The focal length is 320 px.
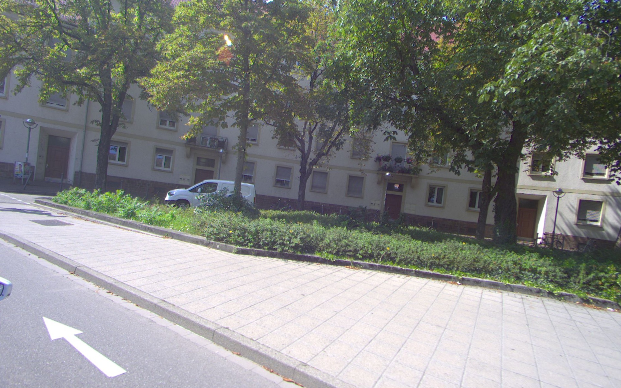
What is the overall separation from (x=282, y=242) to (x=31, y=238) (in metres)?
4.97

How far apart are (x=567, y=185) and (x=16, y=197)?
1234 inches

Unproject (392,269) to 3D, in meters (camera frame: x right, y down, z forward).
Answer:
(1.60, 1.27, 6.33)

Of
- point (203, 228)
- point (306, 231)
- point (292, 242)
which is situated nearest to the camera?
point (292, 242)

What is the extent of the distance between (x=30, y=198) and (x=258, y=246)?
43.1ft

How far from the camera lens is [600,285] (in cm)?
583

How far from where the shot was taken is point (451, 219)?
2473cm

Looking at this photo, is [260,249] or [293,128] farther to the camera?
[293,128]

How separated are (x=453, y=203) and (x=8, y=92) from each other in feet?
101

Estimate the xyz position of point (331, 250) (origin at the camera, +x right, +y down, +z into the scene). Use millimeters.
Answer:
(410, 969, 6687)

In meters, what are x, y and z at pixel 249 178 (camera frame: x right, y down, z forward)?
(-5.05, -1.92, 25.91)

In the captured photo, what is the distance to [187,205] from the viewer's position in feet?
49.2

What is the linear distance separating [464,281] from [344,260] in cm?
232

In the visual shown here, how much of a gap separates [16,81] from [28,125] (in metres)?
2.58

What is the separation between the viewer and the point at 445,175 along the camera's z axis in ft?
81.7

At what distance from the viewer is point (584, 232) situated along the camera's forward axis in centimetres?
2146

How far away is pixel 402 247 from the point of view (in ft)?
23.1

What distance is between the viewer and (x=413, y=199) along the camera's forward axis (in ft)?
83.5

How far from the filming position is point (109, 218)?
9.14m

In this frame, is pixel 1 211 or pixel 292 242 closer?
pixel 292 242

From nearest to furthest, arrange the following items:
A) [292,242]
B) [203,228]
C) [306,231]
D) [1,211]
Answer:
1. [292,242]
2. [306,231]
3. [203,228]
4. [1,211]

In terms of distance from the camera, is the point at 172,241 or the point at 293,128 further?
the point at 293,128

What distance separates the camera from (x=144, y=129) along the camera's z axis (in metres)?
23.4
